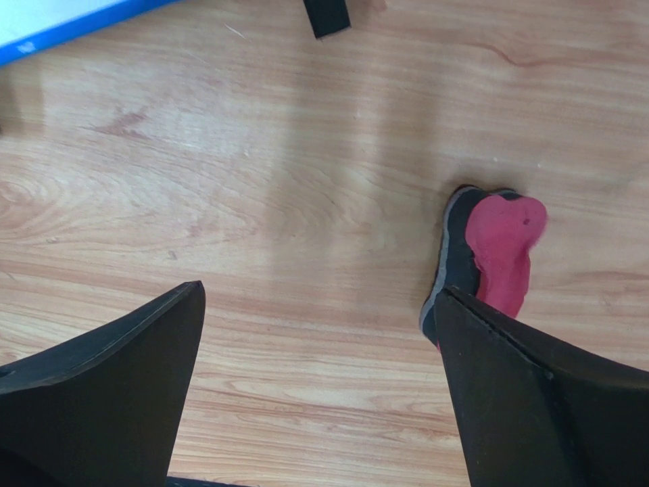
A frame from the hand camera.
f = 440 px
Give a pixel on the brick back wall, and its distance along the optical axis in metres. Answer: I can't answer that: there isn't a brick back wall in the photo.
What is the depth separation between the spot at pixel (x=31, y=434) and the spot at pixel (x=414, y=413), the farther of the two? Round it. Answer: Estimated 0.17 meters.
What depth does the camera see the small red-and-black eraser at? Round it. Answer: Around 0.18 meters.
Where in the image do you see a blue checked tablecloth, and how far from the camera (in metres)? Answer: I can't see the blue checked tablecloth here.
